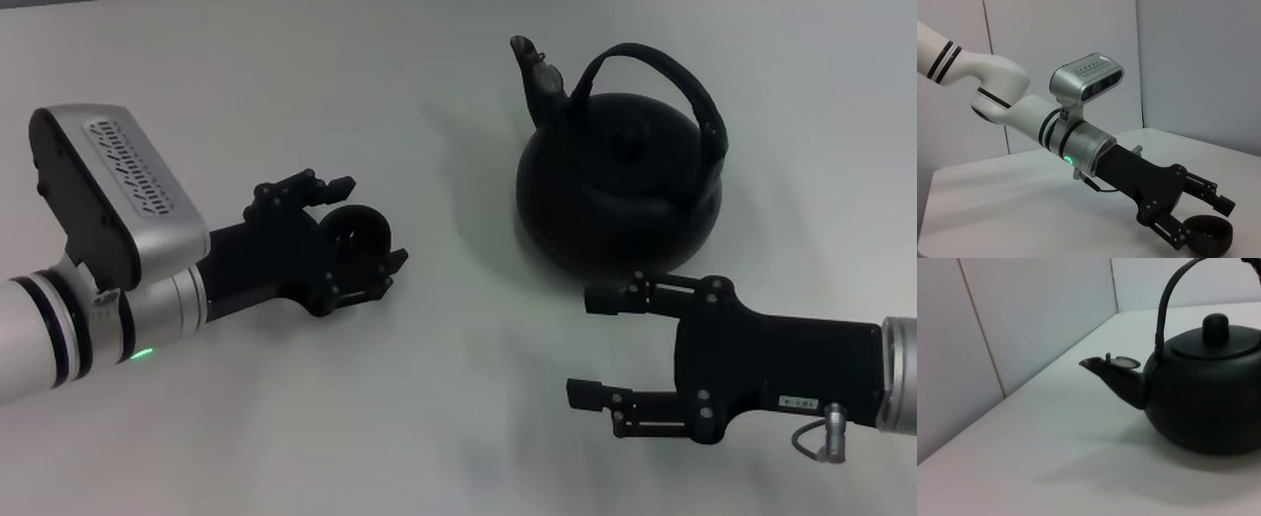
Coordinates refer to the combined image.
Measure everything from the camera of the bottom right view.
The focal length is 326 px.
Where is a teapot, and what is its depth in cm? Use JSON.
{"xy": [1207, 404], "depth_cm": 24.8}
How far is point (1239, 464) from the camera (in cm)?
26.7
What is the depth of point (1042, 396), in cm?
45.2
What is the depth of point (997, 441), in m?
0.373
